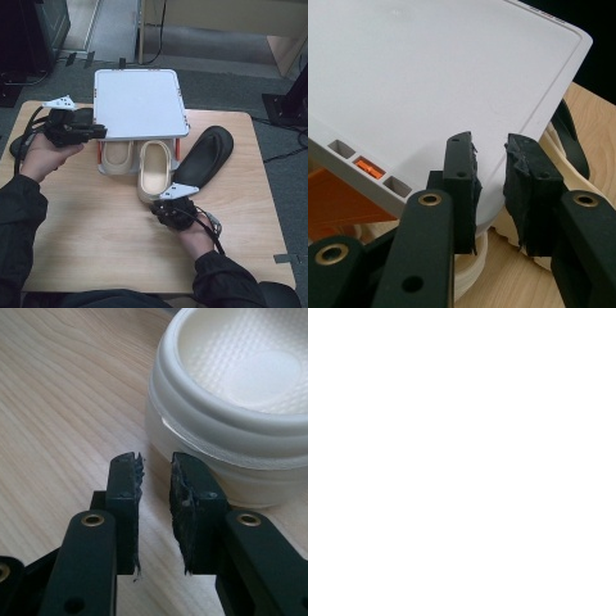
ok so the surface at column 50, row 349 and the surface at column 96, row 486, which one is further away from the camera in this shot
Answer: the surface at column 50, row 349
Which of these is closer to the viewer: the surface at column 1, row 388 or the surface at column 13, row 484?
Answer: the surface at column 13, row 484
Is it more than 0.09 m from the camera to the surface at column 92, row 485? (Y/N)
Answer: Y
Farther one, the surface at column 7, row 519 or the surface at column 98, row 521?
Answer: the surface at column 7, row 519
How far is it from the surface at column 7, row 519 over to the surface at column 1, row 388?
Answer: 0.089 m
